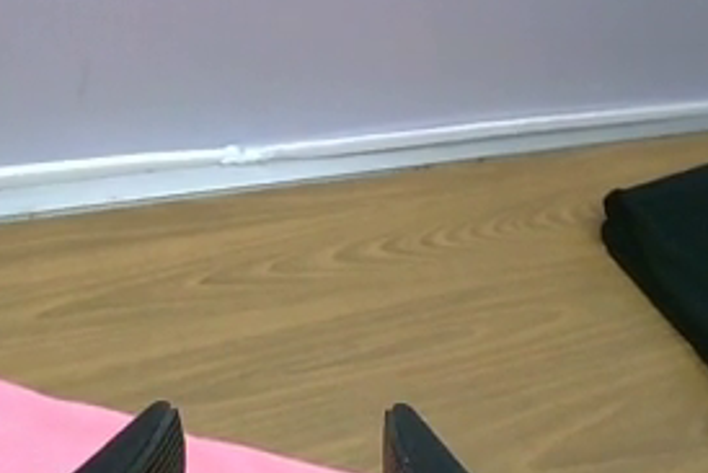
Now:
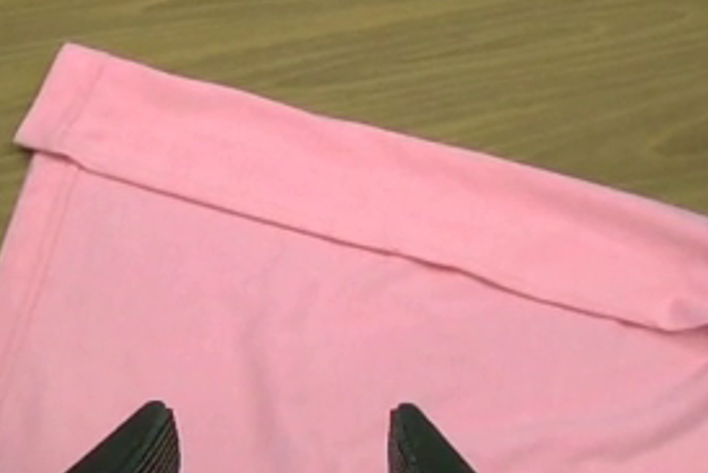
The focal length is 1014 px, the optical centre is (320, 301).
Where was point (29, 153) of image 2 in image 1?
out of view
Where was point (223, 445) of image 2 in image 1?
out of view
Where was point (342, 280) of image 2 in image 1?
out of view
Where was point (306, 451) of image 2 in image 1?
out of view
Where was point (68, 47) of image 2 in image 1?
out of view
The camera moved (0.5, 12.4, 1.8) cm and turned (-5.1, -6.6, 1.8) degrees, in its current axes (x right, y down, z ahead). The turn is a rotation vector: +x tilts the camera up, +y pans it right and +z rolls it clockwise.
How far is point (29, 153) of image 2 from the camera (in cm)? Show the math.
In image 1: out of view, so can't triangulate
Depth by eye: about 49.9 cm
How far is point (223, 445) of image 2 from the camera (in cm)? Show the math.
In image 1: out of view, so can't triangulate
Depth by eye: about 43.1 cm
